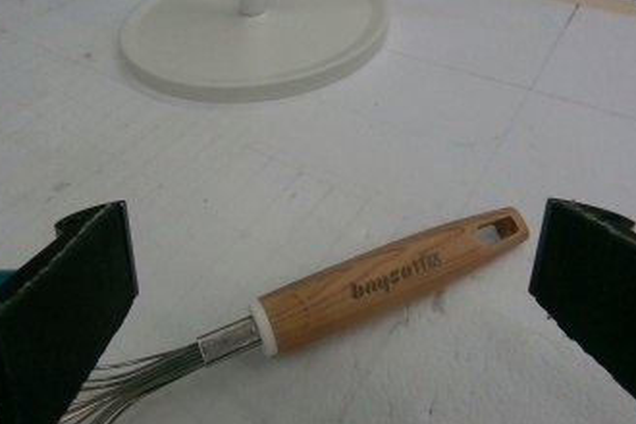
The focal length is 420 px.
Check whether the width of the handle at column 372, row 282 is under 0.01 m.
no
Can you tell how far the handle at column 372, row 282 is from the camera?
Around 153 mm.
